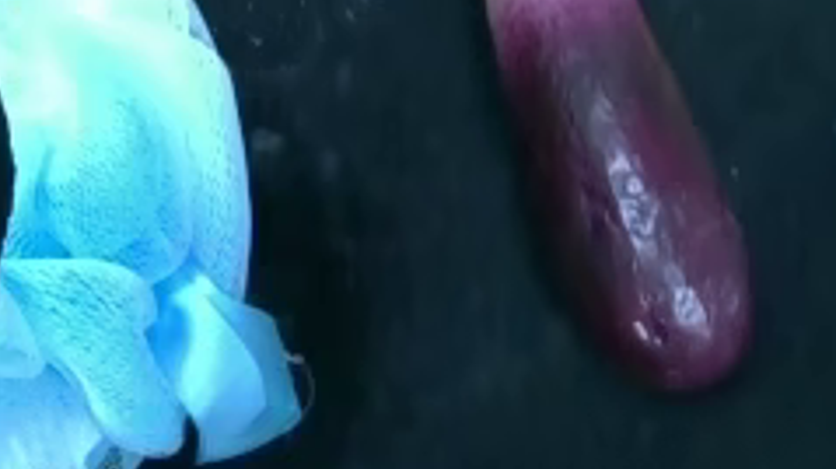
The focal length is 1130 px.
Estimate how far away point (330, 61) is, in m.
0.300
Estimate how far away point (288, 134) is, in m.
0.290
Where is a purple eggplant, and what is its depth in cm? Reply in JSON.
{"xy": [648, 243], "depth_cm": 25.8}
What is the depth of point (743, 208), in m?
0.301
